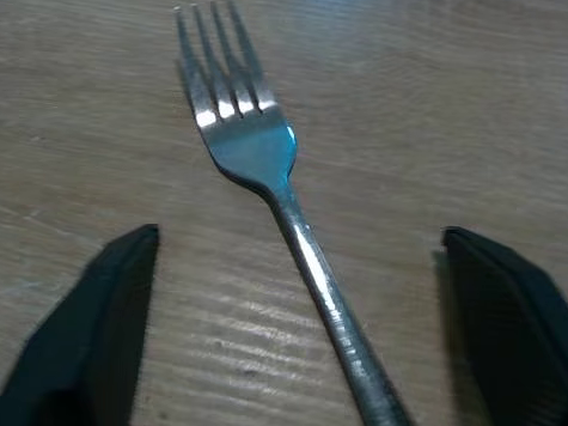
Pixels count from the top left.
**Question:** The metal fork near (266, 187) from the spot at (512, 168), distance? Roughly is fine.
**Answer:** About 6 centimeters, straight-line.

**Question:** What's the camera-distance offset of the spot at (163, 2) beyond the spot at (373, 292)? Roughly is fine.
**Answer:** 3 centimeters.

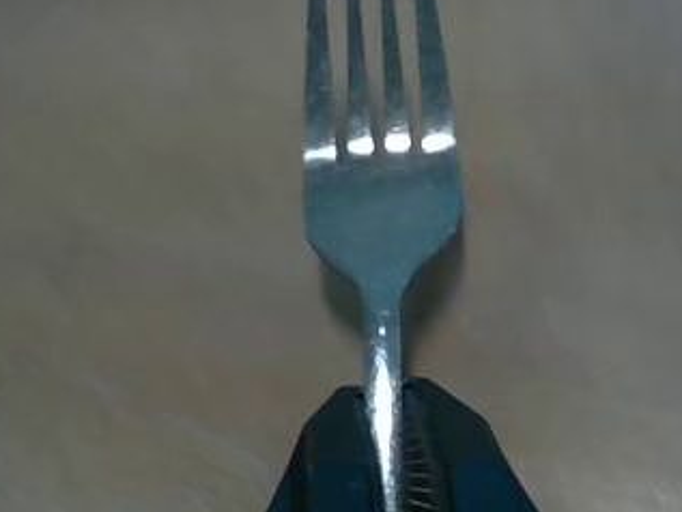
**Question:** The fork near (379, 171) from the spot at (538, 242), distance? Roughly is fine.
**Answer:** About 3 centimeters, straight-line.

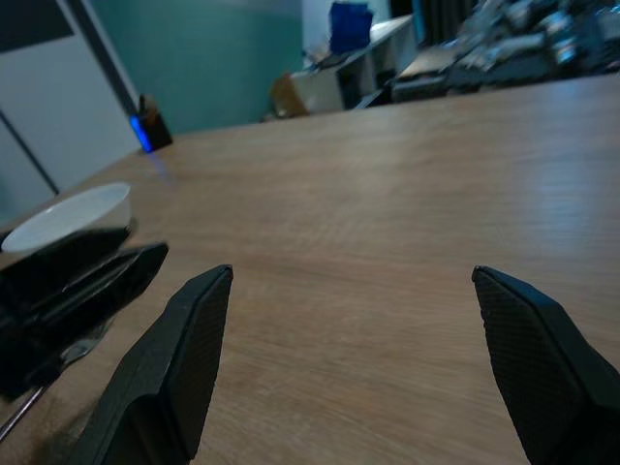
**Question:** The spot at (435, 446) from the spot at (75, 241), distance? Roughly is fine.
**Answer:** About 24 centimeters, straight-line.

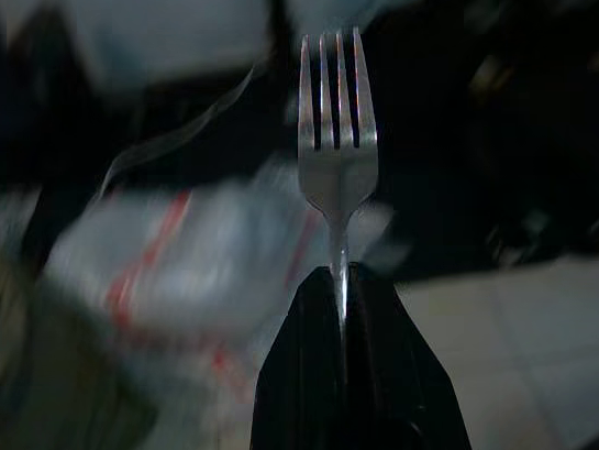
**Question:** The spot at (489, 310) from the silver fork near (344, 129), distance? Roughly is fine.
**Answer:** About 88 centimeters, straight-line.

